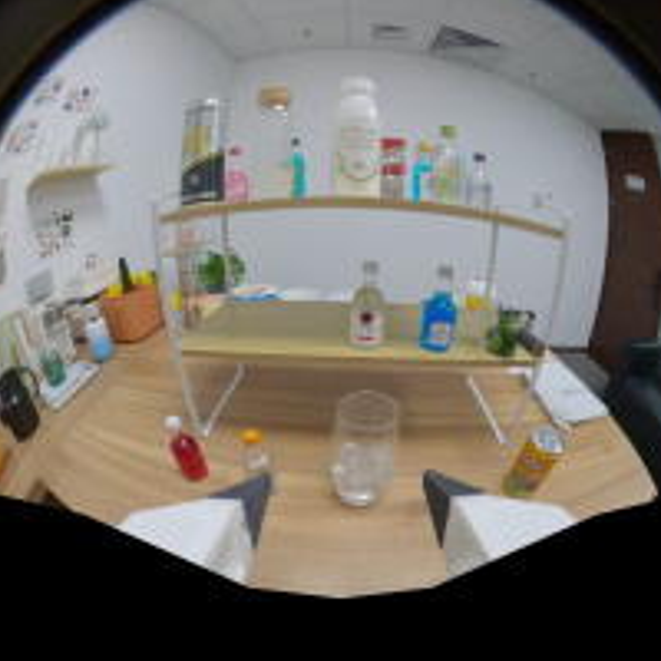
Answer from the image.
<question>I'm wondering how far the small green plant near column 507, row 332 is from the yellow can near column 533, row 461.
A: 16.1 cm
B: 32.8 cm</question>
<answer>A: 16.1 cm</answer>
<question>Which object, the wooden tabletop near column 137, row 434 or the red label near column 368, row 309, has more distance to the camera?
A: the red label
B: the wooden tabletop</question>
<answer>B: the wooden tabletop</answer>
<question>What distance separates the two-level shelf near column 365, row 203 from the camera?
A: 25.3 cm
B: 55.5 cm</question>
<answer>A: 25.3 cm</answer>
